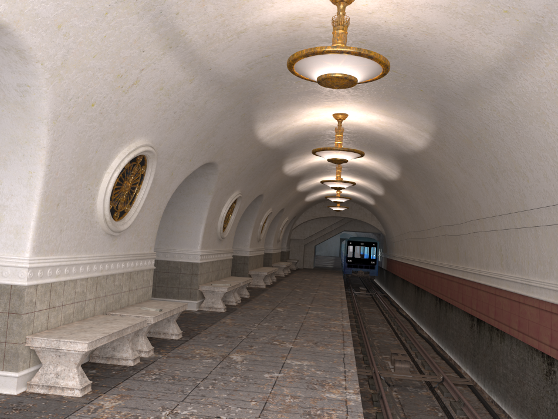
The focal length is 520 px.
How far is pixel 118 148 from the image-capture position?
19.3 ft

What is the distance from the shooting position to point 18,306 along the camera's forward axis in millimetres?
4780

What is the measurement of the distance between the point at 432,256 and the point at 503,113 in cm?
950

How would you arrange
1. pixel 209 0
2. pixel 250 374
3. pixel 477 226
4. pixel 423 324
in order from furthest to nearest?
pixel 423 324 > pixel 477 226 > pixel 250 374 > pixel 209 0

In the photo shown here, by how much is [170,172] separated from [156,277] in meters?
3.76

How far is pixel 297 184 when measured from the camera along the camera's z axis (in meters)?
18.5

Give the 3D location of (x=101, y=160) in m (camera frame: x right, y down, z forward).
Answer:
(-1.93, -0.54, 5.65)

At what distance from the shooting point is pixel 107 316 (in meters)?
6.20

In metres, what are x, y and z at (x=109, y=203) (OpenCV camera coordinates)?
(-1.95, -0.07, 5.99)

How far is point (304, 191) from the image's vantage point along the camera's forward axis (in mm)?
21307

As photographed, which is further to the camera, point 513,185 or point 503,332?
point 503,332

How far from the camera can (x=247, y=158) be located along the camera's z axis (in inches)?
430

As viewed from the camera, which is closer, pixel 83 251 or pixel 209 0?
pixel 209 0

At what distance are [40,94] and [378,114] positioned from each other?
256 inches

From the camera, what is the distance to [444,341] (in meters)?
13.5

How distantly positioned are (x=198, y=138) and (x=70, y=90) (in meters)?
3.40

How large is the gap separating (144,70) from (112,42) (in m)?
0.74

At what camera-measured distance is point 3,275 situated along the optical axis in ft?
15.8

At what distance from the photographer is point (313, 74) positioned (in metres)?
5.04

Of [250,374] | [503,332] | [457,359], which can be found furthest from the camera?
[457,359]

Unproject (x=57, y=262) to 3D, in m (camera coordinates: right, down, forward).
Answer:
(-2.24, 0.53, 5.27)

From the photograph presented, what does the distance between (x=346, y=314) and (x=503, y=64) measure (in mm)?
7419

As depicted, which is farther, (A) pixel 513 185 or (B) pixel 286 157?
(B) pixel 286 157
